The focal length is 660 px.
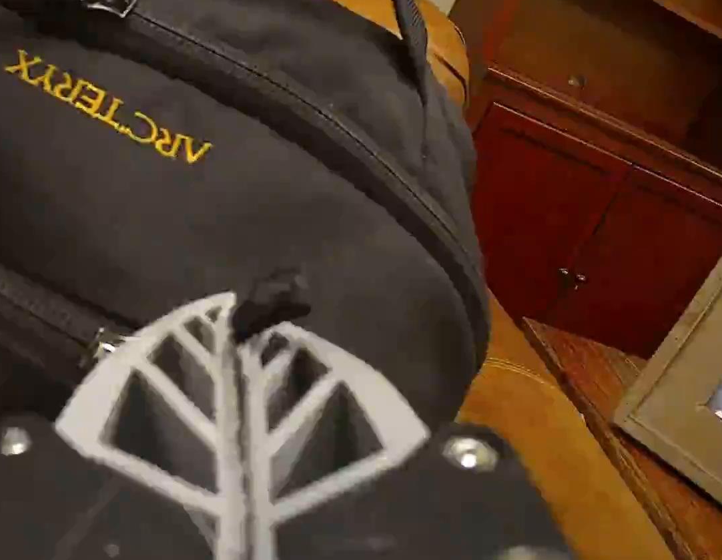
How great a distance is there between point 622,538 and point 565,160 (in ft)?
4.218

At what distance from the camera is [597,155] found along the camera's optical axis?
1619 mm

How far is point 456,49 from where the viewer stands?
2.848 feet

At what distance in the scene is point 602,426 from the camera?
70.4 cm

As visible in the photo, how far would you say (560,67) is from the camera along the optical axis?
1.918 metres

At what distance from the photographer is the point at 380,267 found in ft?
0.519

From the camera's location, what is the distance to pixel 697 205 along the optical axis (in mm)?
1738

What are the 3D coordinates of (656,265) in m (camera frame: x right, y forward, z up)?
(0.781, 1.804, 0.027)

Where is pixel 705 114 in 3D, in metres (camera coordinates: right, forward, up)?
(1.081, 2.033, 0.484)

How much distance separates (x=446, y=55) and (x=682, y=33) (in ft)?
4.765

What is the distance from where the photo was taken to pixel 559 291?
179.7 centimetres

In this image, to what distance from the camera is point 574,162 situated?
1619 millimetres

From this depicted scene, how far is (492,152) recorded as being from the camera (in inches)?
61.96

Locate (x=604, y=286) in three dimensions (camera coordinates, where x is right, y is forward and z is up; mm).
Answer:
(642, 1811, -24)
